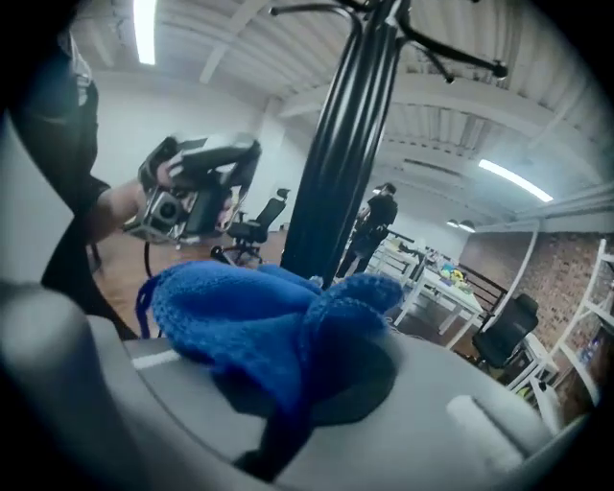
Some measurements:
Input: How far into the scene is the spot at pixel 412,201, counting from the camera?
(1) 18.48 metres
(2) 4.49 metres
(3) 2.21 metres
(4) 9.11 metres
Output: (2)
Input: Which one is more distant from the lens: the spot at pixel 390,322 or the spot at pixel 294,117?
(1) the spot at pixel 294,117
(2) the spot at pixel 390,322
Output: (1)
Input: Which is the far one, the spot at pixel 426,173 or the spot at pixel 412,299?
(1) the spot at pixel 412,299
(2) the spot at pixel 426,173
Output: (2)
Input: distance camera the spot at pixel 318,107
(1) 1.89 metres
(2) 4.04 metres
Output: (1)
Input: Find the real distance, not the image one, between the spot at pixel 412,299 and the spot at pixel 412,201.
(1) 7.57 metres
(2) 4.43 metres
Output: (2)
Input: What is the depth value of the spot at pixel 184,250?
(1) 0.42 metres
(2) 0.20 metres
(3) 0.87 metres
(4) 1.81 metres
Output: (4)
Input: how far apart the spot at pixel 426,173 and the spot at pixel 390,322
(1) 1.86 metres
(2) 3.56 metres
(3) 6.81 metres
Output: (2)
